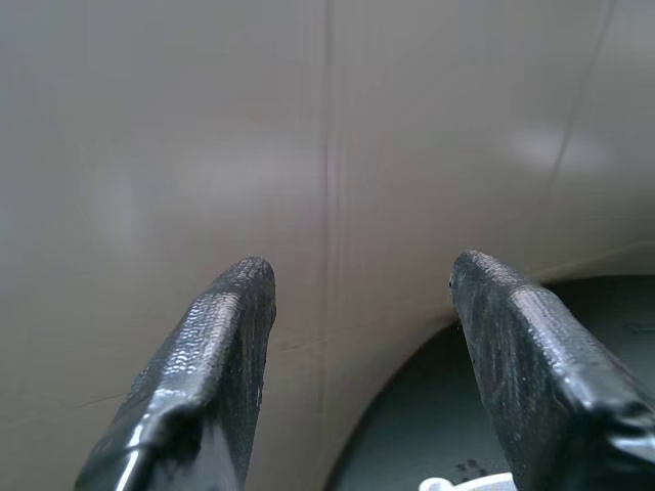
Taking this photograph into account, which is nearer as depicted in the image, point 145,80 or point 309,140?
point 145,80

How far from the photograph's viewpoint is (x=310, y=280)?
0.282m

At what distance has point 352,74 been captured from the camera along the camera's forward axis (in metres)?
0.216

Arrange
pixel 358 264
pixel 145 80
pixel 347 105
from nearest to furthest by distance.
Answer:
pixel 145 80 < pixel 347 105 < pixel 358 264

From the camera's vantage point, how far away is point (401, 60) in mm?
222

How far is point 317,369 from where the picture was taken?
33.5cm

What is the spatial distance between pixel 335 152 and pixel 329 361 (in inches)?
7.02

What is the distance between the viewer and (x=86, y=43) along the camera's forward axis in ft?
0.542

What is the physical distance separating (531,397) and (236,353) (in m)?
0.048

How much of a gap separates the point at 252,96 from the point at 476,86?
13.8 centimetres

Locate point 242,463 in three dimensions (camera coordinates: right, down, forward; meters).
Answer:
(-0.015, 0.039, 0.071)

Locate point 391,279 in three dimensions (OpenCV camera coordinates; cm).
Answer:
(4.8, 3.0, 31.3)

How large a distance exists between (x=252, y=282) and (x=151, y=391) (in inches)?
1.20

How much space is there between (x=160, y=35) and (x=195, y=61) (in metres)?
0.017

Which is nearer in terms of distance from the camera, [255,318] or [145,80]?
[255,318]

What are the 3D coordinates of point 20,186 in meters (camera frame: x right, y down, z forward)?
(-0.136, -0.024, 0.183)

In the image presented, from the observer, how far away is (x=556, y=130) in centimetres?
29.8

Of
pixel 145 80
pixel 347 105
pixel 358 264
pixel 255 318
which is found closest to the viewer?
pixel 255 318

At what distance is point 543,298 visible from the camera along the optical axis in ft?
0.237

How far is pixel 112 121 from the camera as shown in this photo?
0.603ft

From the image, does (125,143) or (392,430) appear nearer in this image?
(125,143)

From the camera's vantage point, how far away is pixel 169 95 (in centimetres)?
18.7

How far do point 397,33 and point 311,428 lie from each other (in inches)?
12.72
